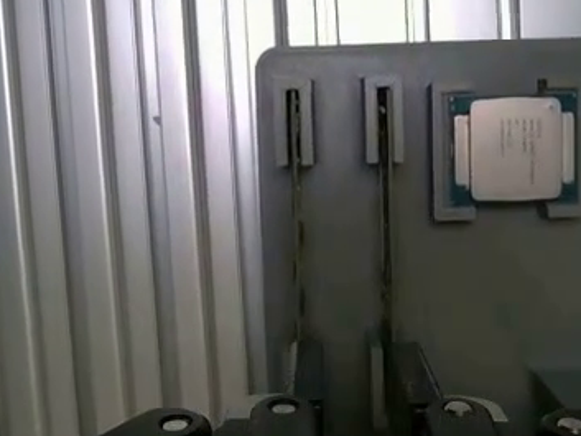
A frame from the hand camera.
Q1. Guess how far the grey holder located at [504, 321] is from the lens. Reply in plain English.
A1. 0.284m from the camera.

Q2. does the camera sit more than 0.19m from the point at [377, 295]
Return a boolean.
A2. True

Q3. What's the range from the camera to the ribbed metal counter located at [111, 188]? Reply in plain English.
A3. The ribbed metal counter located at [111, 188] sits about 0.293m away.

Q4. Of the processor located at [514, 150] and the point at [269, 420], which is a longer way from the camera? Reply in plain English.
A4. The more distant is the processor located at [514, 150].

Q5. Give me the direct distance from the grey holder located at [504, 321] to the thin green ram stick located at [384, 222]. Reply in plain English.
A5. Roughly 0.069m.

Q6. Work out how far the point at [474, 410] is from the camera's viewpoint. Reply in plain English.
A6. That's 0.112m.

